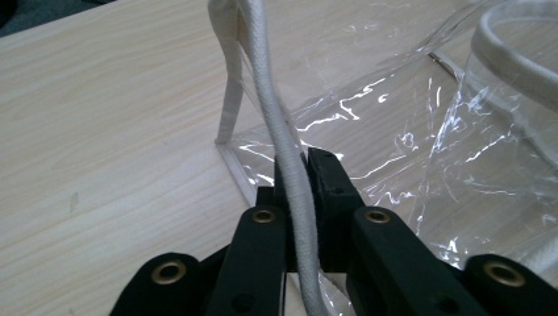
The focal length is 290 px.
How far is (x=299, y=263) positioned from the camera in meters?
0.076

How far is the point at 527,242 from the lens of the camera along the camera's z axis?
0.734 ft

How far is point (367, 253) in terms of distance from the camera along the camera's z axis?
0.067 metres

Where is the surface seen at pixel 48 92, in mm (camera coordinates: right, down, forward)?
(-227, -64, 278)

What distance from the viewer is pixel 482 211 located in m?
0.233

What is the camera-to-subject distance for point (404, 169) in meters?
0.248

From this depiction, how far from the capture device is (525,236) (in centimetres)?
22.6

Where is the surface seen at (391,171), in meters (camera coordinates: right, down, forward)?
(0.097, 0.012, 0.246)

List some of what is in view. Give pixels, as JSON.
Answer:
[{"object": "white rim cord", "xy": [277, 132]}]

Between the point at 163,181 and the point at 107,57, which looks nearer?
the point at 163,181

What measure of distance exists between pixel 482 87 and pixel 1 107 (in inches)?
18.46

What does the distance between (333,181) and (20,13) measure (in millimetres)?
1713

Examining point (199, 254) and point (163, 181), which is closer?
point (199, 254)

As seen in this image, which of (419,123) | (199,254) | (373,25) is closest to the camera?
(199,254)

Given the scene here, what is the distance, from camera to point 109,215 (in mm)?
229

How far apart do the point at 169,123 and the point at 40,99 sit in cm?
13.3

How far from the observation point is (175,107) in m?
0.272

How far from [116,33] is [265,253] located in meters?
0.344
